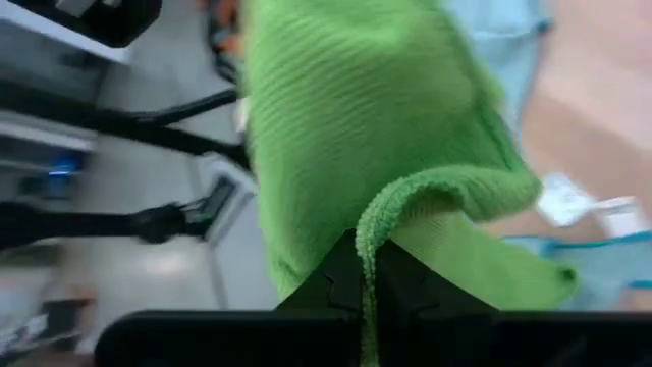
depth difference (pixel column 648, row 214 farther than pixel column 578, row 336) ... 0.230 meters.
d(pixel column 648, row 214, pixel column 578, row 336) ... 0.329 meters.
point-to-point distance pixel column 274, row 181–pixel column 400, row 109 ... 0.042 meters.
